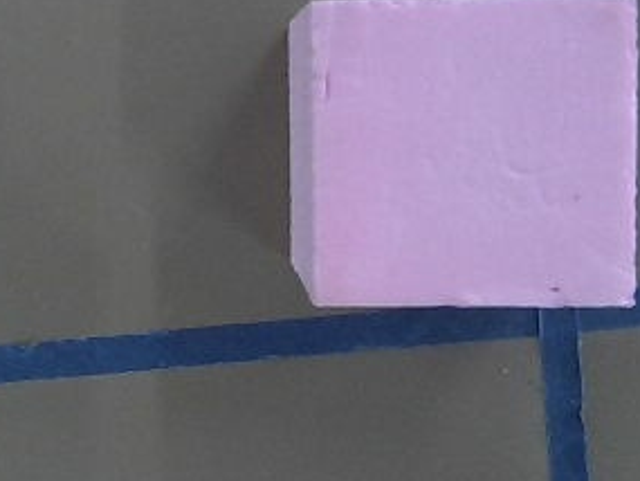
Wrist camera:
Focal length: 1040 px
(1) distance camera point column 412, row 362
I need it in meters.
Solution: 0.266
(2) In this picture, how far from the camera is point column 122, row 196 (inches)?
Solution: 9.9
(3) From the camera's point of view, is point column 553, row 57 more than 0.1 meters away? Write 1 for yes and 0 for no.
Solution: 1
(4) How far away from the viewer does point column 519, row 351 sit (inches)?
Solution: 10.6
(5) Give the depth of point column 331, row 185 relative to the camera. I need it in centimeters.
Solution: 20.0
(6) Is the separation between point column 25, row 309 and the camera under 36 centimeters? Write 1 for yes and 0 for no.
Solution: 1
